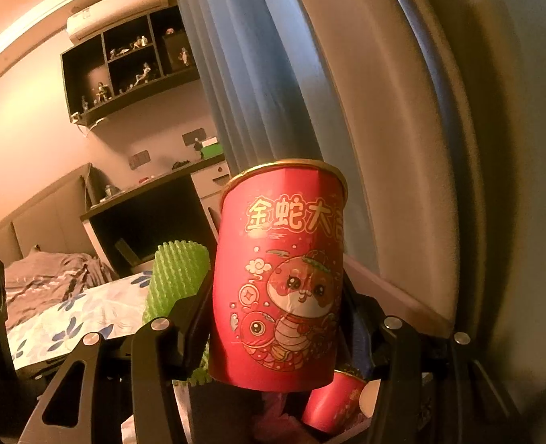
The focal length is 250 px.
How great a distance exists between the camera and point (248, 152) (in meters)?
0.815

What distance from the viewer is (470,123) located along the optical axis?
6.24 inches

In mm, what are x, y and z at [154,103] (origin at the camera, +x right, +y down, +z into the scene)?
(-897, -888, 1572)

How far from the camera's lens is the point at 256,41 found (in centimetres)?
46.1

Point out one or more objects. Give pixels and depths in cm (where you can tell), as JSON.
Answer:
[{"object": "cup", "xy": [280, 274], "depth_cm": 8.3}, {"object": "net", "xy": [174, 286]}]

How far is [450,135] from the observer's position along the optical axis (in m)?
0.176

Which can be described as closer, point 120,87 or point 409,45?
point 409,45

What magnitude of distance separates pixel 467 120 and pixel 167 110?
1.914 m

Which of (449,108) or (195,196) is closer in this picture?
(449,108)

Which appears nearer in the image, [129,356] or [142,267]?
[129,356]

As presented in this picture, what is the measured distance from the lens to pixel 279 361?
0.074m

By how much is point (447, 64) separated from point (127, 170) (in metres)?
1.975

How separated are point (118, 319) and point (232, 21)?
0.668m

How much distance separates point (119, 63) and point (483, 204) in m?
1.944

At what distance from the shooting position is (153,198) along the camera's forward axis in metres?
1.501

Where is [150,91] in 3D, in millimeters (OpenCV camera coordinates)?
(-881, -920, 1439)

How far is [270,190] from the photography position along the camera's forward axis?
94mm

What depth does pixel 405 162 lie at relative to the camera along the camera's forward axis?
25.8 cm
